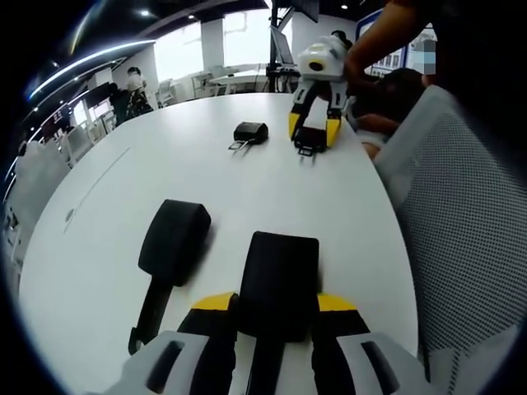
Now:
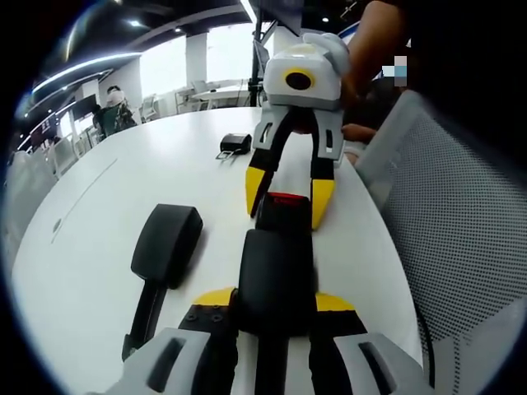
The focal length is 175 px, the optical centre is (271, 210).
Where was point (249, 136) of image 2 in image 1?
[264, 125]
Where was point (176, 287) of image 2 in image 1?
[182, 284]
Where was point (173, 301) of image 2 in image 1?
[178, 299]
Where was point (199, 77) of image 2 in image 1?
[216, 62]
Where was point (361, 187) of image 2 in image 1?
[378, 180]
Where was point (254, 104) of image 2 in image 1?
[272, 89]
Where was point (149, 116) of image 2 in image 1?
[166, 100]
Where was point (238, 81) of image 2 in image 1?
[255, 66]
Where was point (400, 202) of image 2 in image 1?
[418, 205]
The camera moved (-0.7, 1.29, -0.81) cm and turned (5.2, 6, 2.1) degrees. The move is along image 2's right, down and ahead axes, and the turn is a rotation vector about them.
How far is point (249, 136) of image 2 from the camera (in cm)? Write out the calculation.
In image 1: (264, 125)
Lens distortion: too large to triangulate
Depth: about 29.2 cm
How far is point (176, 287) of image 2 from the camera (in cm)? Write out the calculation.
In image 1: (182, 284)
Lens distortion: too large to triangulate
Depth: about 12.0 cm
